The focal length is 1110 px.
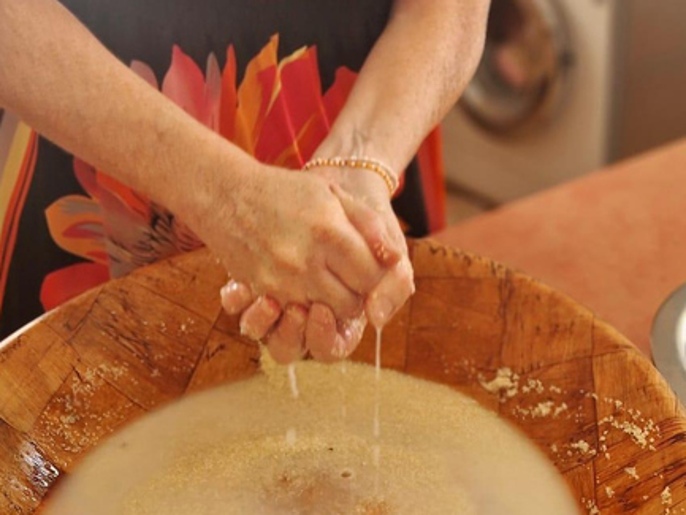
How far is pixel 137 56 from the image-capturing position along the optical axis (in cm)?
101

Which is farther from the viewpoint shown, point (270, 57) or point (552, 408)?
point (270, 57)

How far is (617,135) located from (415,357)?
2.23 metres

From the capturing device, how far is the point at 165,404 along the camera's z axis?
88cm

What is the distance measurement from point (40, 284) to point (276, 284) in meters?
0.36

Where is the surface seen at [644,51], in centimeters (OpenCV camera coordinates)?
(78, -53, 281)

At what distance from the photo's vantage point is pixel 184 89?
40.6 inches

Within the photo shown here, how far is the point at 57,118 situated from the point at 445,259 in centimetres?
33

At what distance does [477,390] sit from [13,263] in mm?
468

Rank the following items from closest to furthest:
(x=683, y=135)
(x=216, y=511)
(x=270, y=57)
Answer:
(x=216, y=511), (x=270, y=57), (x=683, y=135)

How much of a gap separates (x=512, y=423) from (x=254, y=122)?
38 cm

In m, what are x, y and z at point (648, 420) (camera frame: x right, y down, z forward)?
(0.21, 0.11, 0.74)

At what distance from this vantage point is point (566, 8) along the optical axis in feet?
9.51

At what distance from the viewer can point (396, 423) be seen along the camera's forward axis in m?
0.87

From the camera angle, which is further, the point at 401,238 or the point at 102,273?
the point at 102,273

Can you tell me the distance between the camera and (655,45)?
2.77m

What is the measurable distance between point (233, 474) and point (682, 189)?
0.70 meters

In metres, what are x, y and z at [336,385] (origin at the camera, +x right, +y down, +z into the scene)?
(0.00, 0.10, 0.91)

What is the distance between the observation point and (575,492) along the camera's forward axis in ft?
2.54

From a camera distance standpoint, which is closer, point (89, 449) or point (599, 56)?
point (89, 449)

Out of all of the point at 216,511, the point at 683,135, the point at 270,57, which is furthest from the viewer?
the point at 683,135

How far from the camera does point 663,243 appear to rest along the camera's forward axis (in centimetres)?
115

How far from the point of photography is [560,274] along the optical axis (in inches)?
43.0
